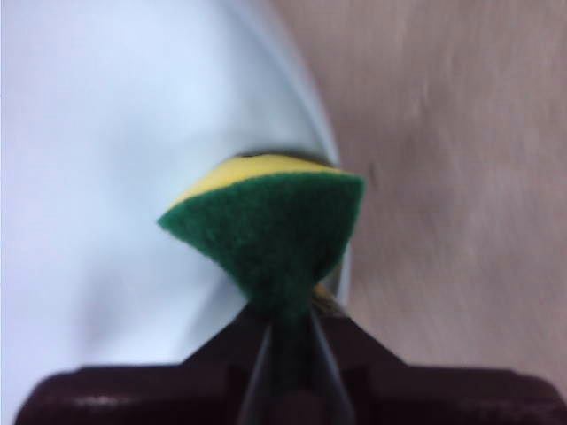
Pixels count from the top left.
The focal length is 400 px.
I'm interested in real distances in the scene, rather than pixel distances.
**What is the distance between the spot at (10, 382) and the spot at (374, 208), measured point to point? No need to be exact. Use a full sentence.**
The actual distance between the spot at (10, 382) and the spot at (374, 208) is close to 20 centimeters.

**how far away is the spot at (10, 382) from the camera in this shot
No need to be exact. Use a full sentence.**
The spot at (10, 382) sits 19 centimeters from the camera.

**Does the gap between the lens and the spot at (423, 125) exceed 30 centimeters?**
No

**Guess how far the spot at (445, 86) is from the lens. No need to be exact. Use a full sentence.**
The distance from the camera to the spot at (445, 86) is 23 centimeters.

